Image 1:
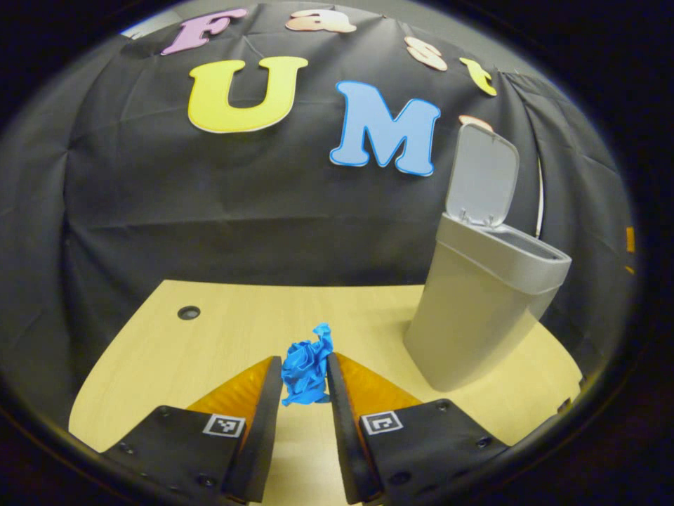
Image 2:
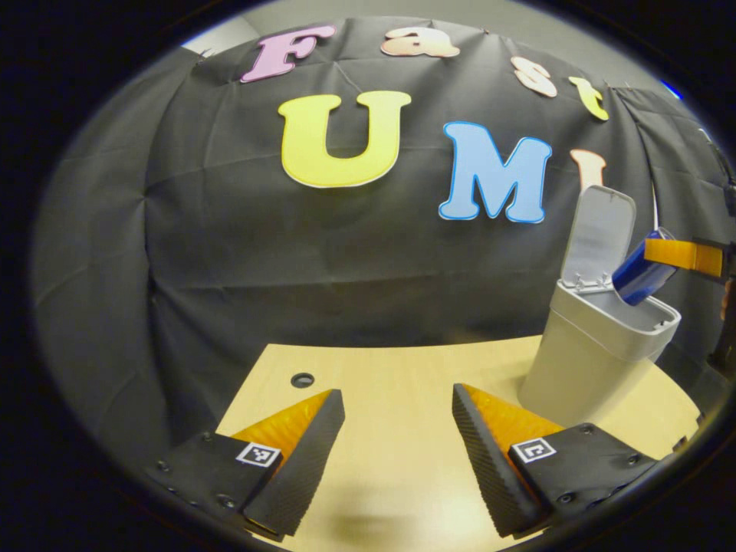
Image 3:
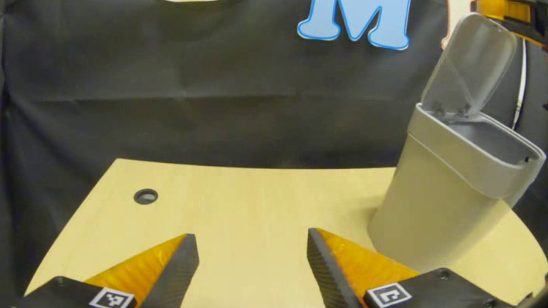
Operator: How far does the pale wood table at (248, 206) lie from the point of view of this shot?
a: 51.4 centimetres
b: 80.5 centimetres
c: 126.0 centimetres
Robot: a
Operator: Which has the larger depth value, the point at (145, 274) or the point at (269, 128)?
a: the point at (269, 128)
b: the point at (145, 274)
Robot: a
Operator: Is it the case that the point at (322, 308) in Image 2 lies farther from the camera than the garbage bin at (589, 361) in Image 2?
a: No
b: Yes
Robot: b
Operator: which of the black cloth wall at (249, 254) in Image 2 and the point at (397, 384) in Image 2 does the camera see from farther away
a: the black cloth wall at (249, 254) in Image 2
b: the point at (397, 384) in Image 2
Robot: a
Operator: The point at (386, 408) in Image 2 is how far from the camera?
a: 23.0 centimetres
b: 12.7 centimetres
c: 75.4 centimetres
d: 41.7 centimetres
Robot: d
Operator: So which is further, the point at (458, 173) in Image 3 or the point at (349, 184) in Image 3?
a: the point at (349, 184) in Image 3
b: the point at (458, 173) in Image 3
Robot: a
